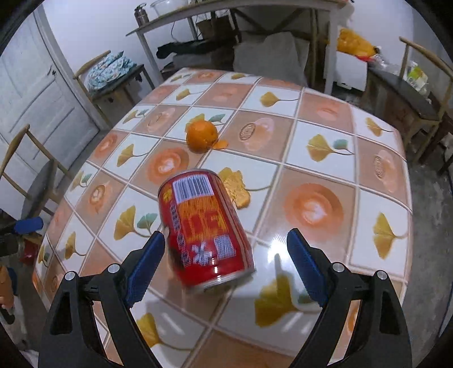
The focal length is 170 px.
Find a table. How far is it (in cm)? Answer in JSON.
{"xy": [311, 206], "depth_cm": 16.8}
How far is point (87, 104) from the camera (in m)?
1.118
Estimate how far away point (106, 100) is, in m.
0.992
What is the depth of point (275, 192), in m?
0.186
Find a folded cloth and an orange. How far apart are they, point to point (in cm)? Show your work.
Folded cloth: pixel (106, 70), depth ≈ 88.2 cm
Orange: pixel (202, 136), depth ≈ 22.3 cm
Difference across the image ≈ 121.5 cm
Depth difference = 88.2 - 22.3 = 65.9 cm
Total distance = √(difference across the image² + depth difference²) = √(121.5² + 65.9²) = 138.2 cm
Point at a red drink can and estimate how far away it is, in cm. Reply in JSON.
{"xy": [202, 229], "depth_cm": 11.1}
